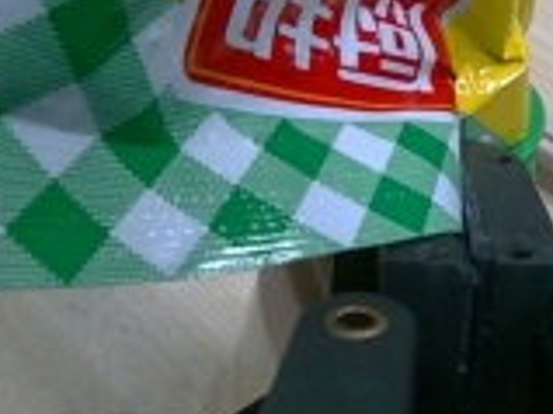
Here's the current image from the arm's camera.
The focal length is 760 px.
> What distance separates the surface at (450, 307) from the camera? [millimetres]
80 mm
> Do you think the surface at (50, 353) or the surface at (519, 405) is closer to the camera?
The surface at (519, 405)
> What depth does the camera see the surface at (502, 412) at? [millimetres]
81 mm
> I want to know how far the surface at (259, 113) is from the camera. [millimetres]
88 mm
> Taking the surface at (339, 346) as the reference, how far behind it is the surface at (394, 168) in depth? [millimetres]
22 mm
